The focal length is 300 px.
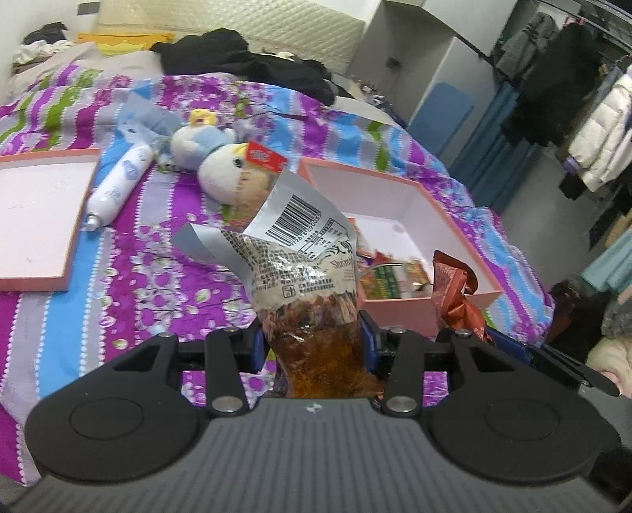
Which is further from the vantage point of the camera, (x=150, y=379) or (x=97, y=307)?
(x=97, y=307)

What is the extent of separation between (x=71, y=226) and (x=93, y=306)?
169 mm

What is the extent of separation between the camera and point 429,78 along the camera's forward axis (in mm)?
1746

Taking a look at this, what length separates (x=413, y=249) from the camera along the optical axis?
26.13 inches

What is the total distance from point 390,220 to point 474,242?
0.314m

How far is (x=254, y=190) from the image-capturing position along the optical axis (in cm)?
51.4

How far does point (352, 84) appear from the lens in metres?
1.701

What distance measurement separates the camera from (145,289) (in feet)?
1.171

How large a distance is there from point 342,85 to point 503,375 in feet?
6.154

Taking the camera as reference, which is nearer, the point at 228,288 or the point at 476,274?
the point at 228,288

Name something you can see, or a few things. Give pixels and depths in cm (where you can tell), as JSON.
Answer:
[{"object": "pink box lid", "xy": [35, 213]}, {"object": "white tube", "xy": [118, 185], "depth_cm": 41.2}, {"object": "clothes rack", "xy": [572, 98]}, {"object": "plush toy", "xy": [213, 157], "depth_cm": 49.5}, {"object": "purple floral bedspread", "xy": [157, 276], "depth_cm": 38.1}]

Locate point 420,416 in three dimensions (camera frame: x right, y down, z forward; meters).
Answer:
(0.024, 0.038, 0.056)

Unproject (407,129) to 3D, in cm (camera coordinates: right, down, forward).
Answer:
(67.5, -87.2, 198.3)

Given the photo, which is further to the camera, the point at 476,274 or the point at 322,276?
the point at 476,274

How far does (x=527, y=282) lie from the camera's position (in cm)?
76.1

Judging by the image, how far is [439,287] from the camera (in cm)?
21.1

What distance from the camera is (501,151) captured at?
1990 millimetres

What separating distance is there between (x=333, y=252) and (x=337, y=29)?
215.2cm
